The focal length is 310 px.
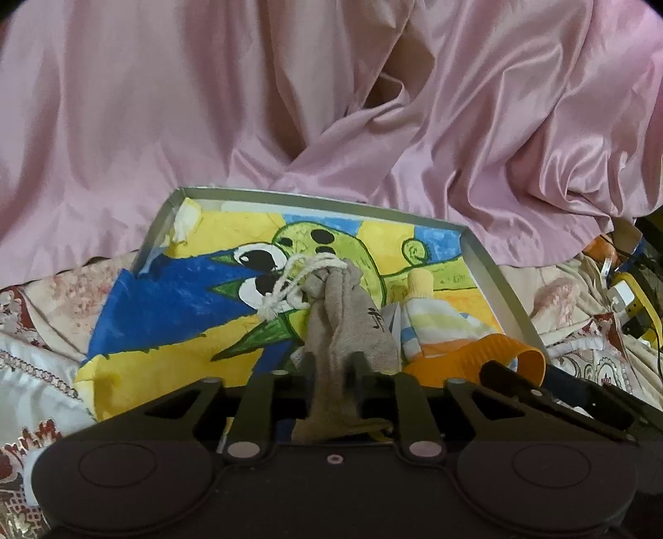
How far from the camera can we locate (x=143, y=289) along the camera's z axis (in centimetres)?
20.3

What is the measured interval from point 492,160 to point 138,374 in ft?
1.690

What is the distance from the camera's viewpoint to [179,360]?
0.192 meters

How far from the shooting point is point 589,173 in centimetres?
40.2

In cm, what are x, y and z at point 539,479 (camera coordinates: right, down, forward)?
(4.0, 3.8, 4.2)

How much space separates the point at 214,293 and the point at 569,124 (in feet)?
1.964

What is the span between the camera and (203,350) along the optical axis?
206 mm

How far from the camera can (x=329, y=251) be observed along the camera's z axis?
316 millimetres

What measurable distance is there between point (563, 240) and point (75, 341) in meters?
0.662

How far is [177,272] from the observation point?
24.9cm

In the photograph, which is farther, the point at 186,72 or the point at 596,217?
the point at 596,217

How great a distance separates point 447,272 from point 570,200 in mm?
340

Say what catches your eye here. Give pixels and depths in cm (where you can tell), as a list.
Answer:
- band [468,357]
- beige drawstring pouch [348,315]
- shallow grey tray [493,274]: 32.5 cm

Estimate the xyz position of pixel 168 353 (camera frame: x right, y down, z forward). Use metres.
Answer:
(-0.118, 0.047, 0.191)

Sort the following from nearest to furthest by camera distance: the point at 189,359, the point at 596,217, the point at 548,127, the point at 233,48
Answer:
1. the point at 189,359
2. the point at 233,48
3. the point at 548,127
4. the point at 596,217

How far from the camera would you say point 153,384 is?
166mm

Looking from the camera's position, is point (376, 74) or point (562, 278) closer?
point (376, 74)

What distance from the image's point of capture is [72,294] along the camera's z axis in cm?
20.3
